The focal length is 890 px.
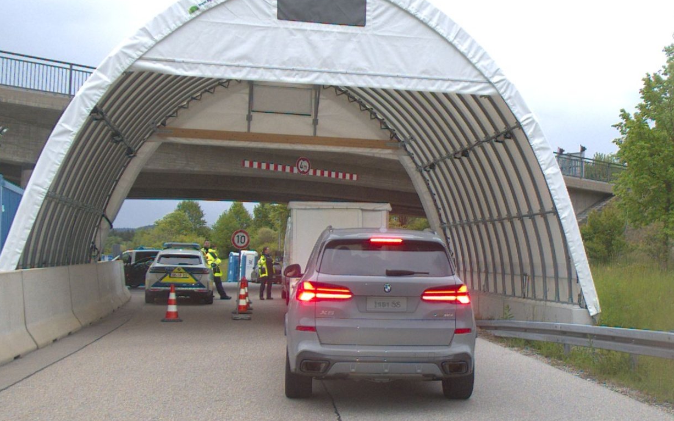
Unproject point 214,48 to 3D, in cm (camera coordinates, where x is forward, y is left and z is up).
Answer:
(1598, 214, 270)

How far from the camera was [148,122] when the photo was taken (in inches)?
924

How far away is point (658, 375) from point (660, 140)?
618 inches

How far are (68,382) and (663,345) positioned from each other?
690cm

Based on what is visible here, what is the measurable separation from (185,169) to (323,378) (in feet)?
92.3

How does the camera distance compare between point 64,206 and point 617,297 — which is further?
point 64,206

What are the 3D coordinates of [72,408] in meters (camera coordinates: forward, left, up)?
(8.66, 2.50, -1.80)

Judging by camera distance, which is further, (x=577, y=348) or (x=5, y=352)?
(x=577, y=348)

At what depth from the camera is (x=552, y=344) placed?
13.9 m

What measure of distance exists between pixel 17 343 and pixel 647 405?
8.67 meters

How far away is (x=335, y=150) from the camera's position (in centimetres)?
2638

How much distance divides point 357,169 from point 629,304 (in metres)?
24.9

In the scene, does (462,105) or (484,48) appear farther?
(462,105)

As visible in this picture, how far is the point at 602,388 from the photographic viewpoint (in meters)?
10.0

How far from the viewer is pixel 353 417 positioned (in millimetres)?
8240

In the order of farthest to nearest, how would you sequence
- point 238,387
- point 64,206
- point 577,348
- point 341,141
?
point 341,141, point 64,206, point 577,348, point 238,387

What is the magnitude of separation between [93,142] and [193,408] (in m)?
11.4

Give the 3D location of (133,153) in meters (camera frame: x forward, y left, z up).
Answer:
(23.55, 5.22, 1.40)

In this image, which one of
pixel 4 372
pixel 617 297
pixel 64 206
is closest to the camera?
pixel 4 372

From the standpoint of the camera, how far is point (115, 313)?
2162 cm

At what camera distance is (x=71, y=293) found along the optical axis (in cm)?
1714

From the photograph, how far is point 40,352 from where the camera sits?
44.3 feet

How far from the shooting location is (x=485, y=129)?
19.5 m
